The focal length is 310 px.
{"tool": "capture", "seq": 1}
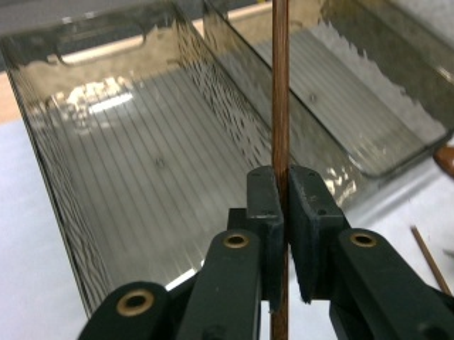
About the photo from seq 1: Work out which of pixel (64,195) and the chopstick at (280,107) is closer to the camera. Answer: the chopstick at (280,107)
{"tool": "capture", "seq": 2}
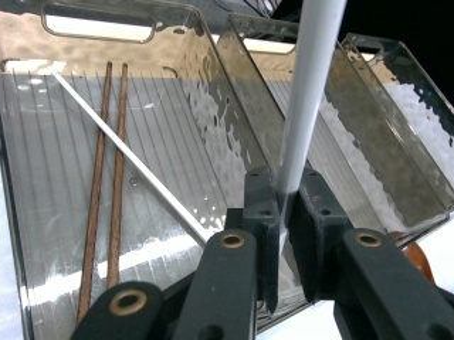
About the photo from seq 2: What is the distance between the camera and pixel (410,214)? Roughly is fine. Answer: about 13 inches
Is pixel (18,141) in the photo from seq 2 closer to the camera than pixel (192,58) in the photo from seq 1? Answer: yes
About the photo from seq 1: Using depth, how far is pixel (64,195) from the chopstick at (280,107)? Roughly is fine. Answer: about 7 inches
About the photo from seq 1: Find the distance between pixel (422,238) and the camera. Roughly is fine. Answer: about 11 inches
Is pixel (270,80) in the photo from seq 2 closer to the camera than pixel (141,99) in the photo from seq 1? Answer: no
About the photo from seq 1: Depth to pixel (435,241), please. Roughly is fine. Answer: about 11 inches
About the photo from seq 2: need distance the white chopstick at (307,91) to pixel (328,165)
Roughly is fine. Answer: about 12 inches
